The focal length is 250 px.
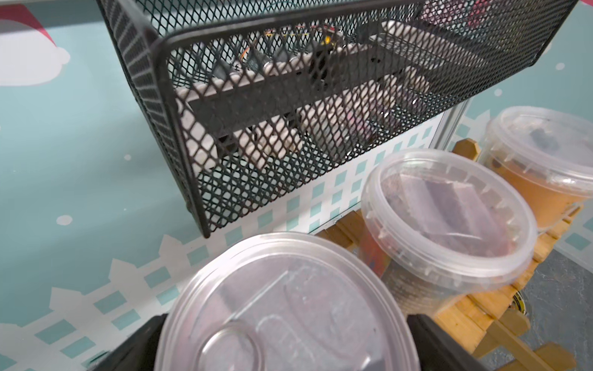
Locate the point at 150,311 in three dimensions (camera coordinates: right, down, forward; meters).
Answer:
(-0.224, 0.180, 0.374)

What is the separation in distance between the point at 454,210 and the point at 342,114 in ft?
0.280

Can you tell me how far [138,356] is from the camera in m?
0.078

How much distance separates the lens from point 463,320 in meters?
0.146

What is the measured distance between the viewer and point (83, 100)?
0.198 metres

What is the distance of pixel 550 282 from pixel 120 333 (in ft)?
2.420

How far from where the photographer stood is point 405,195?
0.383 ft

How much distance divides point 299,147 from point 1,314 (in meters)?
0.348

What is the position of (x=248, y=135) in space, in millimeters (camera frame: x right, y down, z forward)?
(-27, -26, 141)

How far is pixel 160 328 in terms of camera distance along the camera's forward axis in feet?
0.298

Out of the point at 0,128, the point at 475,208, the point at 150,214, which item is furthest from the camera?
the point at 150,214

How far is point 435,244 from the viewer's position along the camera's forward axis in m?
0.098

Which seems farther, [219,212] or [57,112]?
[57,112]

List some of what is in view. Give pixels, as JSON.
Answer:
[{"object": "silver tin can", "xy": [283, 340]}]

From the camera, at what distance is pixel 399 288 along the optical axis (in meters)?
0.126

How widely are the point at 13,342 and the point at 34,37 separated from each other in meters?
0.308

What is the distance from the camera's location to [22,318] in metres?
0.256

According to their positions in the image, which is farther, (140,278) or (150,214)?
(140,278)
